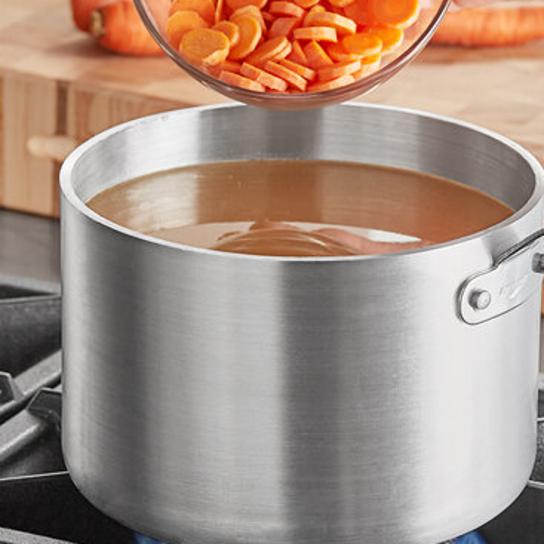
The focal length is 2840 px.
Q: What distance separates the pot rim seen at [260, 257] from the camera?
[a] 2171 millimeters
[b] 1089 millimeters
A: [b] 1089 millimeters
